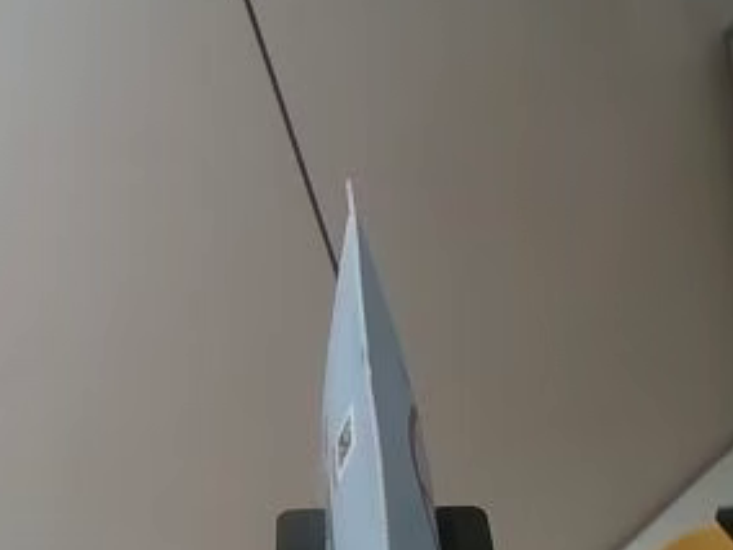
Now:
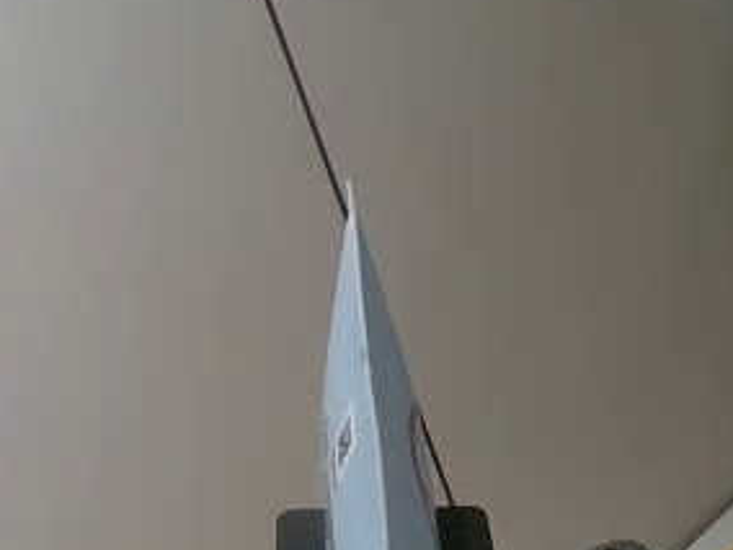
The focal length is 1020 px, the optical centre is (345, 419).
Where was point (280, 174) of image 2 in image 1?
[257, 172]
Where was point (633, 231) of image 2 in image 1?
[591, 233]
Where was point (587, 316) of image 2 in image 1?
[546, 314]
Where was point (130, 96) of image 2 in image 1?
[115, 94]
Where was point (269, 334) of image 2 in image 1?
[244, 327]
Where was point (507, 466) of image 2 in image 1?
[468, 457]
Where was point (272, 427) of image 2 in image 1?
[245, 417]
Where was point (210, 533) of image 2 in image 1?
[184, 518]
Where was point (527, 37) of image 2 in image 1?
[494, 45]
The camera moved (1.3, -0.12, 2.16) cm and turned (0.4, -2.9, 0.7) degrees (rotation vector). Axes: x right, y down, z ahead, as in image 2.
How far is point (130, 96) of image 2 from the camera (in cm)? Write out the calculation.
In image 1: (115, 94)
Lens distortion: small
With the camera's turn undone = (115, 94) rotated by (-0.4, 2.9, -0.7) degrees = (165, 108)
Parallax in x = 165 - 130 = 35 px
Pixels from centre = 165 - 345 = -180 px
Depth = (focal length * move right - pixels from centre * move ahead) / parallax = (1020 * 1.3 - (-180) * 2.16) / 35 = (1326 - (-388.8)) / 35 = 1714.8 / 35 = 49.0 cm
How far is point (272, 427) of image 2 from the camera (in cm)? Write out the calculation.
In image 1: (245, 417)
Lens distortion: small
With the camera's turn undone = (245, 417) rotated by (-0.4, 2.9, -0.7) degrees = (297, 425)
Parallax in x = 297 - 272 = 25 px
Pixels from centre = 297 - 345 = -48 px
Depth = (focal length * move right - pixels from centre * move ahead) / parallax = (1020 * 1.3 - (-48) * 2.16) / 25 = (1326 - (-103.68)) / 25 = 1429.68 / 25 = 57.2 cm
